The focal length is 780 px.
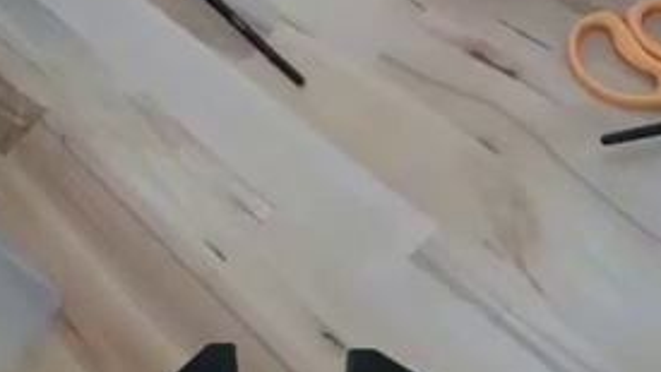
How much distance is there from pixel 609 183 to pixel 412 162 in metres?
0.089

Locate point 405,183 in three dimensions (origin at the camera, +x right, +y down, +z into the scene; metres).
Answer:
(0.035, -0.001, 0.392)

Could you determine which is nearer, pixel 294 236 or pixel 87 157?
pixel 294 236

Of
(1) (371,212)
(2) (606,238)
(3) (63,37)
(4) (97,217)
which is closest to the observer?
(2) (606,238)

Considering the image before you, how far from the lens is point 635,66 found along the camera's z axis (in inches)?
15.14

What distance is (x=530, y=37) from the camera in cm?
40.7

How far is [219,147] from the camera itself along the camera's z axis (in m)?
0.427

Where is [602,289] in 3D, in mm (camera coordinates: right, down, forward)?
(114, 45, 350)

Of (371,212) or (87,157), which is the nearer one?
(371,212)

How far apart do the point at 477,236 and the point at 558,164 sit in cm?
4.9

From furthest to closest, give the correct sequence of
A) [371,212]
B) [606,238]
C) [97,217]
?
1. [97,217]
2. [371,212]
3. [606,238]

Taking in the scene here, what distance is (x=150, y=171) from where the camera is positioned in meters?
0.432

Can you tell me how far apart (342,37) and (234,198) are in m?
0.106

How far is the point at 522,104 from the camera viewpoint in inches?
15.50

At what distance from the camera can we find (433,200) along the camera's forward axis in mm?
385

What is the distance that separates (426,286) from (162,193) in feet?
0.503

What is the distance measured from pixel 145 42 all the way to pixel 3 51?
0.350 feet

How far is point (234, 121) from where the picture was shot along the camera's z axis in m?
0.431

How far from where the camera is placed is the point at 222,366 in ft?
0.304

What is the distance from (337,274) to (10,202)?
0.208 metres

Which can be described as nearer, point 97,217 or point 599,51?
point 599,51

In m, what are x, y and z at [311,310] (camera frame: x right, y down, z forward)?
(-0.010, 0.060, 0.377)

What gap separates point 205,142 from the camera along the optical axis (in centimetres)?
43.0
